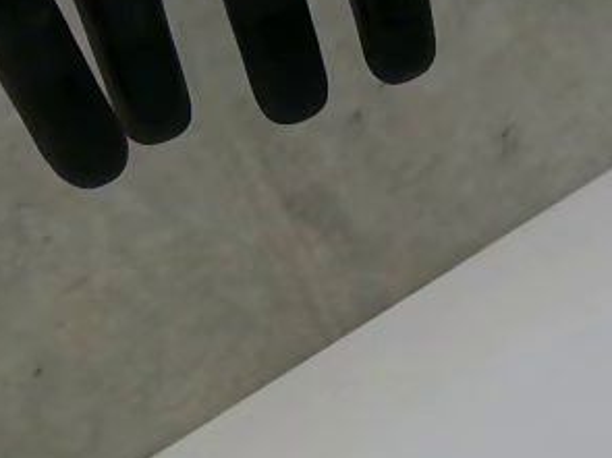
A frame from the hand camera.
Prompt: What's farther from the viewpoint: the spot at pixel <388, 398> or the spot at pixel <198, 332>?
Response: The spot at pixel <198, 332>

Prompt: How far from the spot at pixel <341, 411> is the spot at pixel <428, 94>?
Response: 11 in

Prompt: I need to know if the spot at pixel <440, 160> is closer than 13 in to the camera. True or false?
Response: False

Prompt: Guess how far the spot at pixel <428, 94> is from the lens.
Response: 27 in

Prompt: What depth would a depth sensor at the camera report for the spot at pixel <341, 411>?
Response: 22 in

Prompt: Distance of the spot at pixel <571, 365> from camera < 9 in? True or false?
Response: False

Prompt: Where along the depth axis is the spot at pixel <23, 255>, counting from the camera?
Response: 23 in

Prompt: How far do you reckon the spot at pixel <440, 160> is from the spot at pixel <388, 398>?
Response: 9 in

